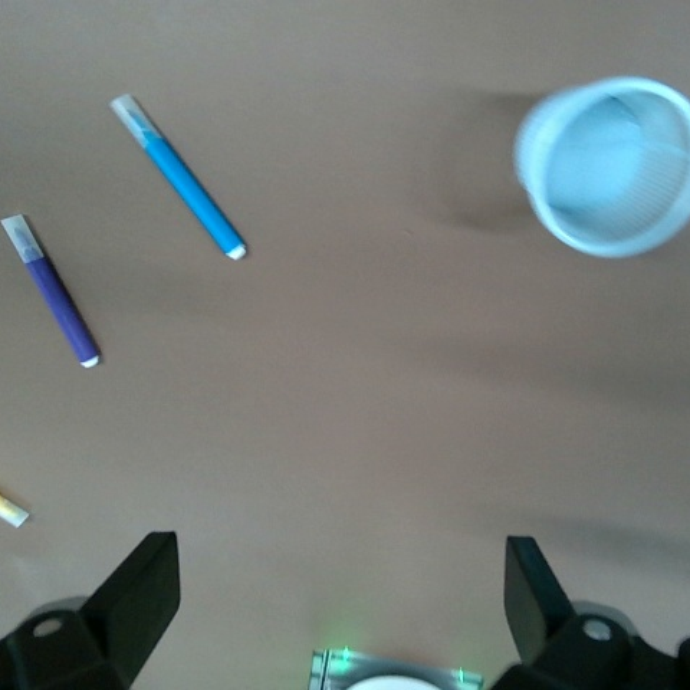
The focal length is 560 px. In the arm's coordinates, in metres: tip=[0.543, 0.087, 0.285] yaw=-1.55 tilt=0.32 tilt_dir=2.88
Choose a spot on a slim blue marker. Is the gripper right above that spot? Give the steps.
Slim blue marker: pixel (17, 230)
Where the gripper would land: (399, 271)
Error right in the image ~ -0.297 m
Error up in the image ~ 0.032 m
Image right, in the arm's axes = (cos(yaw), sin(yaw)) = (cos(-1.55), sin(-1.55)) = (0.021, -1.000)
Image up, in the arm's axes = (-sin(yaw), cos(yaw)) = (1.000, 0.021)
Move = error right * image right + error up * image up = -0.297 * (0.021, -1.000) + 0.032 * (1.000, 0.021) = (0.026, 0.298) m
New position = tip + move = (0.543, 0.087) + (0.026, 0.298) = (0.569, 0.385) m
Length of the move = sqrt(0.026**2 + 0.298**2) = 0.299 m
Lined up (within 0.02 m)? 0.299 >= 0.02, so no
